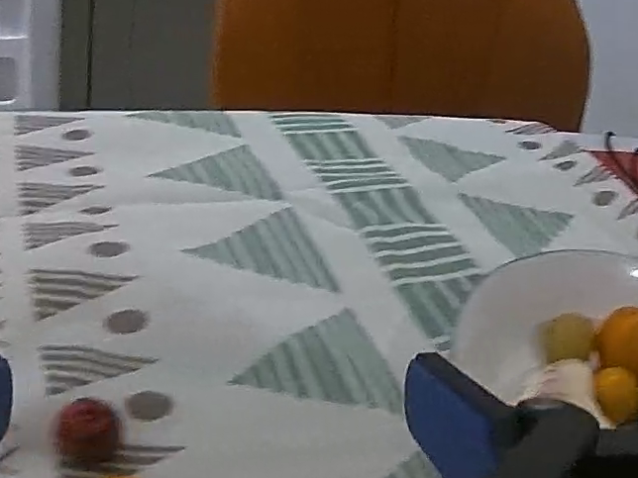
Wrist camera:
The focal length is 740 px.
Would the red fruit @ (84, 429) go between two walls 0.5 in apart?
No

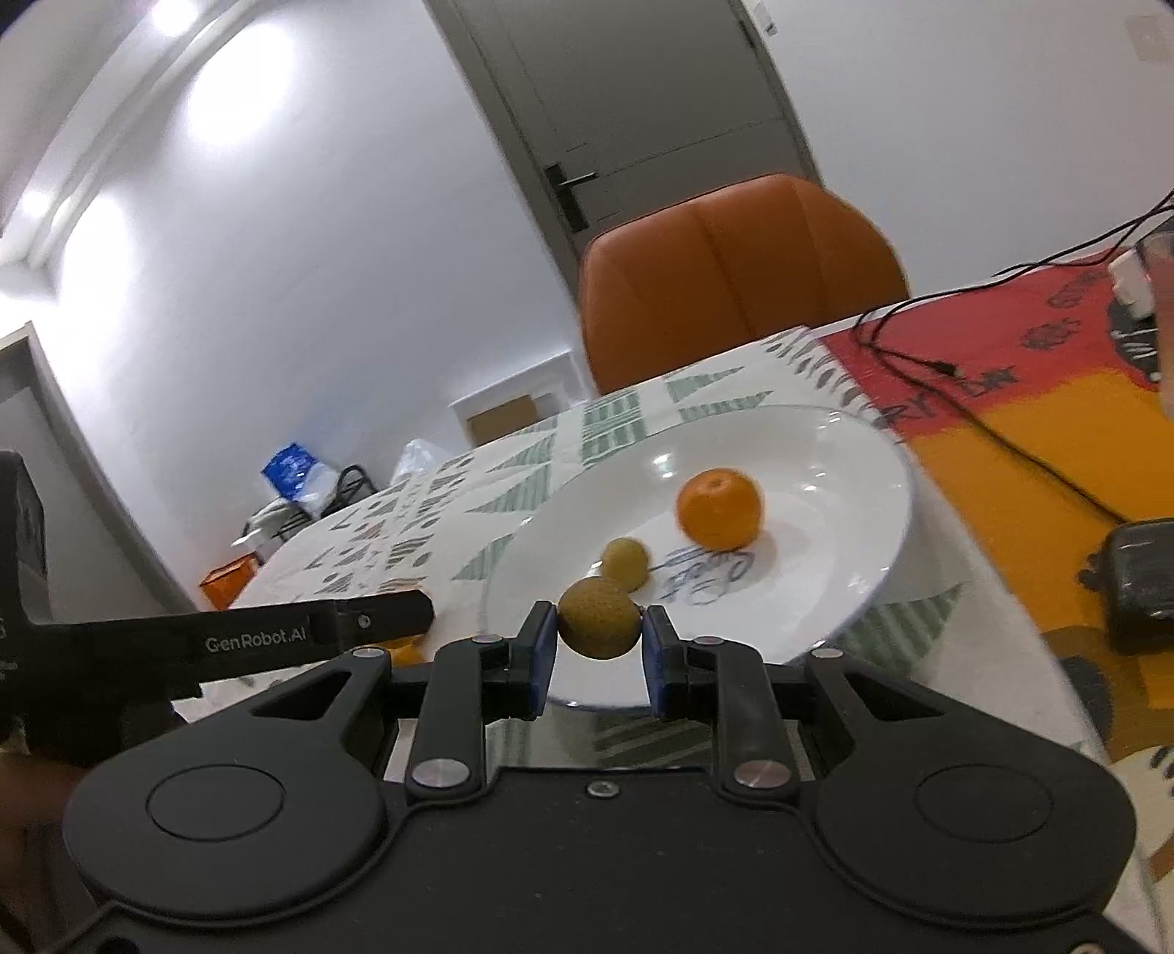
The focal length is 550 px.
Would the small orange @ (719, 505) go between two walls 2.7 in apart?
Yes

